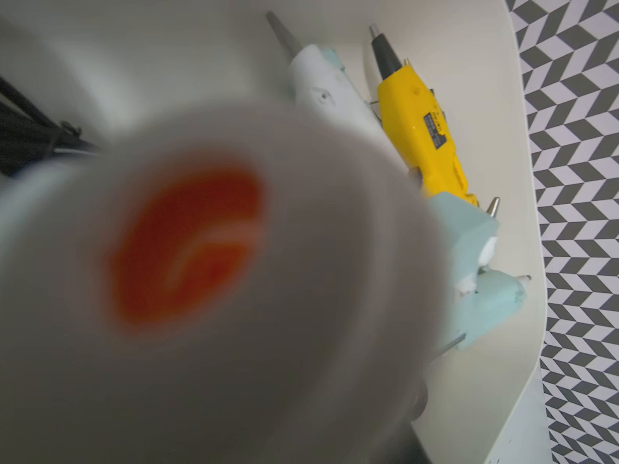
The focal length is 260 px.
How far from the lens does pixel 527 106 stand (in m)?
0.327

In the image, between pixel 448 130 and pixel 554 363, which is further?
pixel 554 363

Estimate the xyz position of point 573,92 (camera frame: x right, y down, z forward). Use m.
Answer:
(0.292, -0.144, 0.297)

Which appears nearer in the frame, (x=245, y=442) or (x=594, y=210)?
(x=245, y=442)

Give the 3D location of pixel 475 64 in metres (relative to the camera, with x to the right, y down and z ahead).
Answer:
(0.108, -0.102, 0.173)

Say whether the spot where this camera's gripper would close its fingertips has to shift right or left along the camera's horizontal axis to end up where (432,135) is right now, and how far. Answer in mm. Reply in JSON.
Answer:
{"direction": "right", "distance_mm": 67}

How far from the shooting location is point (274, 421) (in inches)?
2.68

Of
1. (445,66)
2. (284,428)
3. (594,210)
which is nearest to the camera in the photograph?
(284,428)

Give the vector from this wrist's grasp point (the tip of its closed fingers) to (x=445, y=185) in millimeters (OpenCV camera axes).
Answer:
(76, -77, 59)

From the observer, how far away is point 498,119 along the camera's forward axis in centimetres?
17.7

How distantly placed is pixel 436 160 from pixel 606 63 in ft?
0.946

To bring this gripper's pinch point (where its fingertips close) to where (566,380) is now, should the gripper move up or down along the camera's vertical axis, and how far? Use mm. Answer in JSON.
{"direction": "down", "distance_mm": 159}

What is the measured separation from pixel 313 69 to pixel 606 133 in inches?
14.28

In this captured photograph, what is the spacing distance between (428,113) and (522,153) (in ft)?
0.258

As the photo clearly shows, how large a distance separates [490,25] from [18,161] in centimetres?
24.3

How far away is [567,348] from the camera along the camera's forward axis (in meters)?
0.388

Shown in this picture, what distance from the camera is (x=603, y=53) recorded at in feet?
0.897

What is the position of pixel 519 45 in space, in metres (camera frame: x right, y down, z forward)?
(0.246, -0.205, 0.315)

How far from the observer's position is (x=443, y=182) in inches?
5.99

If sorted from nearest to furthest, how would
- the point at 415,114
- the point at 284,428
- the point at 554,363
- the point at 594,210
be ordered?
the point at 284,428 < the point at 415,114 < the point at 594,210 < the point at 554,363

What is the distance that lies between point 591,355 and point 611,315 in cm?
6.9

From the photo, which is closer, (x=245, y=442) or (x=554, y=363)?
(x=245, y=442)

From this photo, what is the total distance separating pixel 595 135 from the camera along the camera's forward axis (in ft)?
0.971

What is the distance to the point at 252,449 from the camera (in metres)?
0.059

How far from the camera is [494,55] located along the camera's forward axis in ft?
0.547

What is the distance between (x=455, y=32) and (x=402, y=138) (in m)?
0.082

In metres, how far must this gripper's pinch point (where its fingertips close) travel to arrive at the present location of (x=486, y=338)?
0.178
